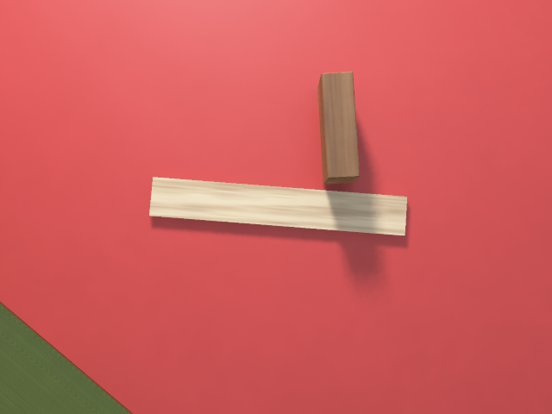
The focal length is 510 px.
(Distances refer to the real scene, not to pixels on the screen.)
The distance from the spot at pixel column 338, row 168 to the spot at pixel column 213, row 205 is 11 cm.
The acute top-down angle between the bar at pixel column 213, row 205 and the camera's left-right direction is 4°.
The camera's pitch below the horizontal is 86°.
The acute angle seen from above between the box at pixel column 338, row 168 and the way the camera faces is 0°.
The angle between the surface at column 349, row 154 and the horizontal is 0°.
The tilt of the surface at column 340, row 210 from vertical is 90°.
